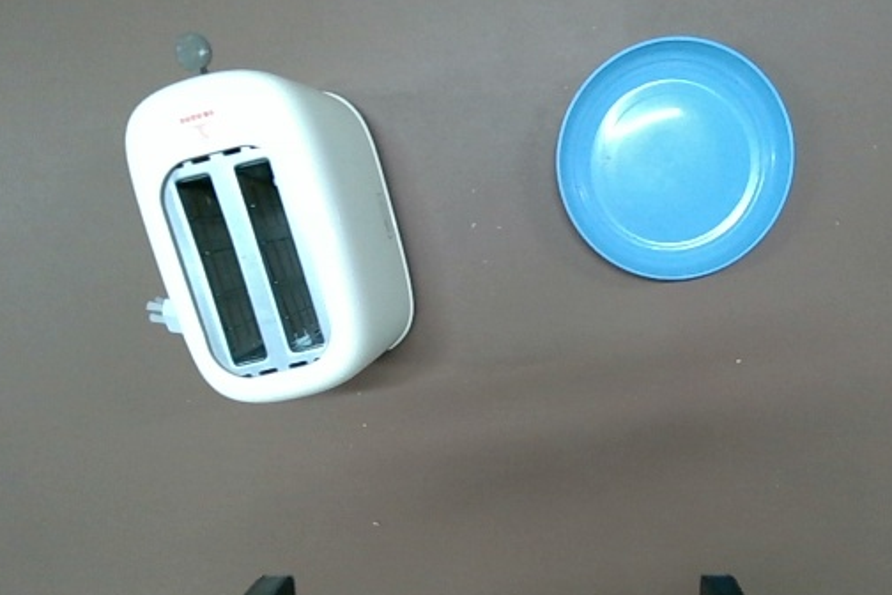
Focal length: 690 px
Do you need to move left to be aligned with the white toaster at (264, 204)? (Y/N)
Y
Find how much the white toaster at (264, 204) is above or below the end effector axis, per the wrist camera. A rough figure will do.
up: 5 in
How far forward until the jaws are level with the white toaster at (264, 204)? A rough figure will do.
roughly 13 in
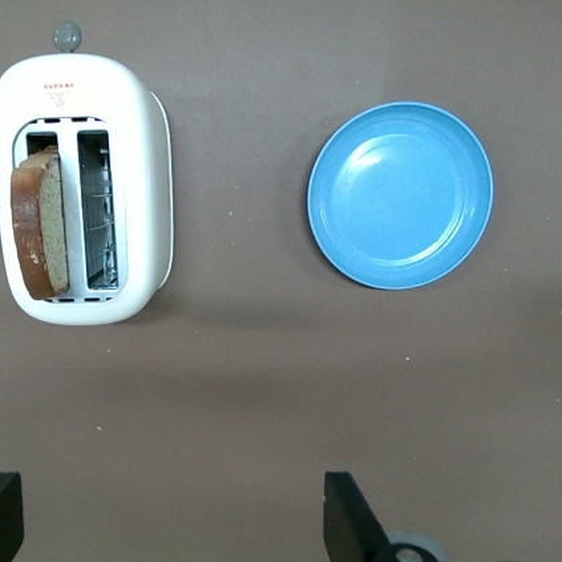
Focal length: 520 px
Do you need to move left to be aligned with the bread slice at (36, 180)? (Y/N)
Y
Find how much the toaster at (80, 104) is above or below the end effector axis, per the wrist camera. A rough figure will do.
up: 7 in
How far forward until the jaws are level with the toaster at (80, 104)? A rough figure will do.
roughly 10 in
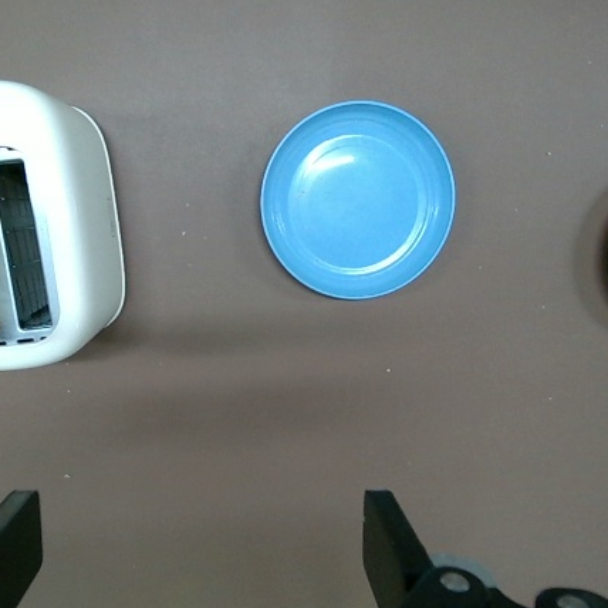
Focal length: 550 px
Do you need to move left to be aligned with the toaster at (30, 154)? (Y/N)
Y
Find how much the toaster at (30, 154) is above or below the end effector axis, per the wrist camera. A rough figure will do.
up: 6 in
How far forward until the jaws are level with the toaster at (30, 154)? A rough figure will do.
roughly 10 in
